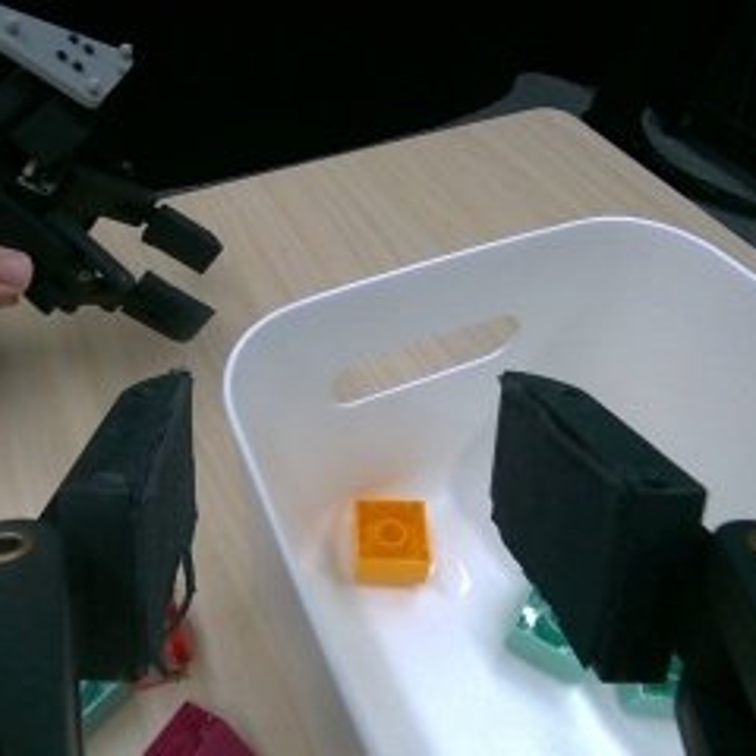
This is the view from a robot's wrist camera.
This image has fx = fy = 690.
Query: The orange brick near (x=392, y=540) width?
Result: 3.3 centimeters.
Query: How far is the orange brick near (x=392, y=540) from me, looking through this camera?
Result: 30.0 centimeters.
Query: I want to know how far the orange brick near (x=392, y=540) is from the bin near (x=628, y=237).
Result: 15.4 centimeters.
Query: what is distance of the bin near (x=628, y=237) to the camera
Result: 24.6 centimeters.
